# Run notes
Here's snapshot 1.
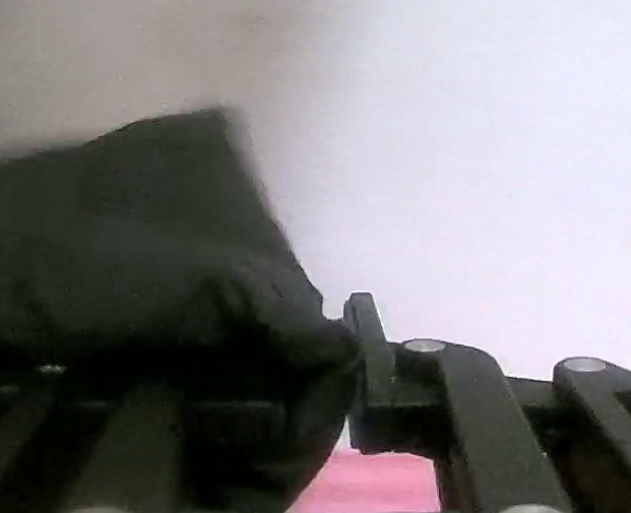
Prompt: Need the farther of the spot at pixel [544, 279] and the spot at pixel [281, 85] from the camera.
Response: The spot at pixel [544, 279]

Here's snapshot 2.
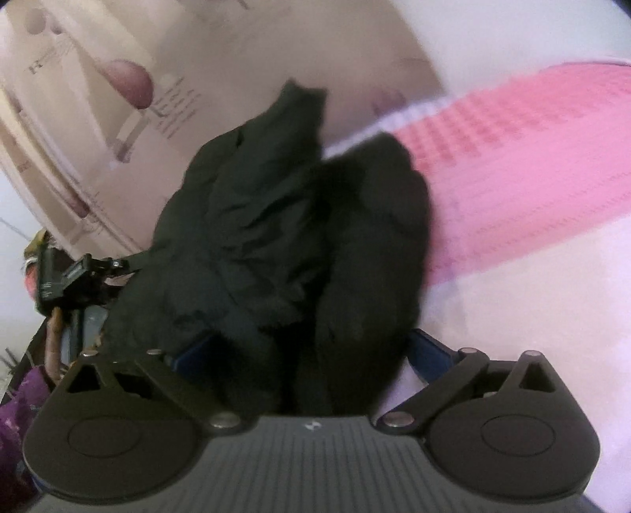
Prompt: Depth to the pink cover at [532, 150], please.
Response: Approx. 20.4 cm

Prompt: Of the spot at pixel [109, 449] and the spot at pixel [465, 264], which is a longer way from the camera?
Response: The spot at pixel [465, 264]

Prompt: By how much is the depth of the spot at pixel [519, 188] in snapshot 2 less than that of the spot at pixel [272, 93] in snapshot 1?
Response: 16.0 cm

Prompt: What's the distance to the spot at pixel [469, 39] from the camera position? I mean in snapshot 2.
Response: Approx. 28.9 cm

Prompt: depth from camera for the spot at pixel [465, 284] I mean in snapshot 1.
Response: Approx. 42.0 cm

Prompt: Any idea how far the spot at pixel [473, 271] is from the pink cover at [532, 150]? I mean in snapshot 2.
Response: Approx. 15.1 cm

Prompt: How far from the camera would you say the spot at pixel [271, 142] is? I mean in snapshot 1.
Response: Approx. 36.5 cm

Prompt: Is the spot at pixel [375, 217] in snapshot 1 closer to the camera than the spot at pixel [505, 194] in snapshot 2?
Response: No

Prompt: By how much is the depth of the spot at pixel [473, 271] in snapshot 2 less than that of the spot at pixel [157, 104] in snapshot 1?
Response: 16.6 cm

